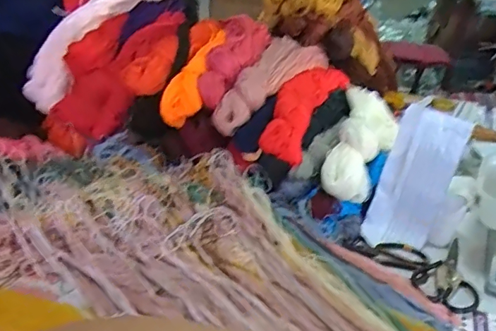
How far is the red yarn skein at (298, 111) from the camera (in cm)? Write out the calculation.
Edge pixels: (331, 67), (274, 156)
Real size ≈ 20.7 cm
Apparent size = √((331 - 274)² + (156 - 67)²) = 106 px
Focal length ≈ 460 px
Depth = focal length · real size / apparent size = 460 · 20.7 / 106 = 89.8 cm
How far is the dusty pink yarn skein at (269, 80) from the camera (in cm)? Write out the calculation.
Edge pixels: (212, 122), (318, 46)
Real size ≈ 26.2 cm
Apparent size = √((318 - 212)² + (122 - 46)²) = 130 px
Depth = focal length · real size / apparent size = 460 · 26.2 / 130 = 92.7 cm
